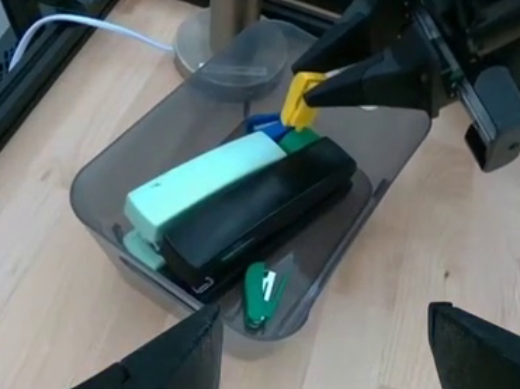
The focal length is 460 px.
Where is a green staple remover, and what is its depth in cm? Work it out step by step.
Location: (259, 295)
Opposite edges: (245, 326), (269, 269)
Apparent span = √((269 - 245)² + (326 - 269)²) = 62 px
Physical span ≈ 3.9 cm
Distance from the camera = focal length · physical span / apparent span = 460 · 3.9 / 62 = 28.9 cm
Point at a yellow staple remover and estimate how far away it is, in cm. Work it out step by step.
Location: (297, 99)
Opposite edges: (293, 127), (312, 71)
Apparent span = √((312 - 293)² + (127 - 71)²) = 59 px
Physical span ≈ 3.7 cm
Distance from the camera = focal length · physical span / apparent span = 460 · 3.7 / 59 = 28.8 cm
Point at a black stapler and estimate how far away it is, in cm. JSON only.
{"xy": [256, 214], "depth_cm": 26.4}
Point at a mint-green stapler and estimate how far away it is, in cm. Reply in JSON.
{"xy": [203, 194], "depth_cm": 26.4}
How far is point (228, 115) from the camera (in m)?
0.361
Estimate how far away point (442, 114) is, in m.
0.403
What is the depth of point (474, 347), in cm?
8.5
